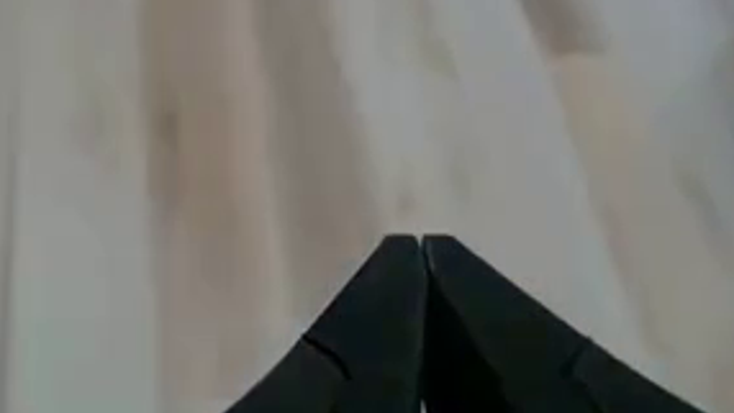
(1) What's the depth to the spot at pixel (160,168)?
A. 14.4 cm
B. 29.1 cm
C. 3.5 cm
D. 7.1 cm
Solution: B.
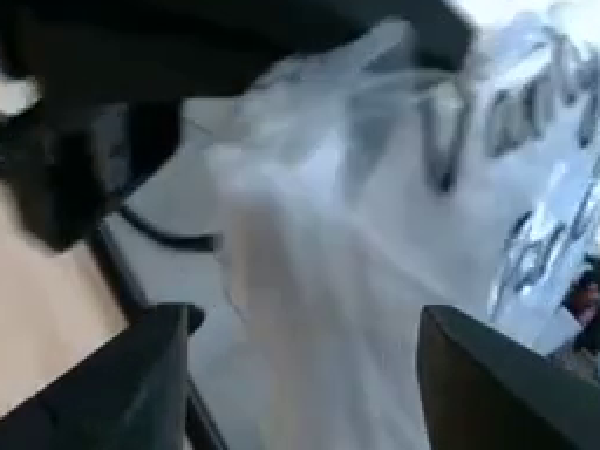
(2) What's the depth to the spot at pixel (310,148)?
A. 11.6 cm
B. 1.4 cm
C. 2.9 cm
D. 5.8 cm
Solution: A.
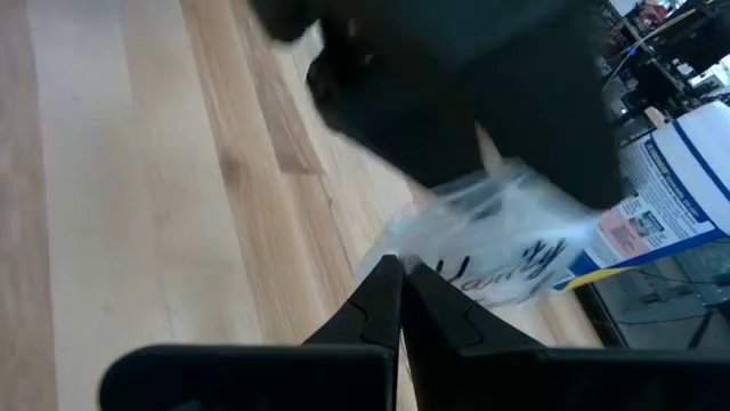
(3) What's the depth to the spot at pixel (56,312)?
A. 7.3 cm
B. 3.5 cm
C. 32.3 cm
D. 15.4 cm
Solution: D.
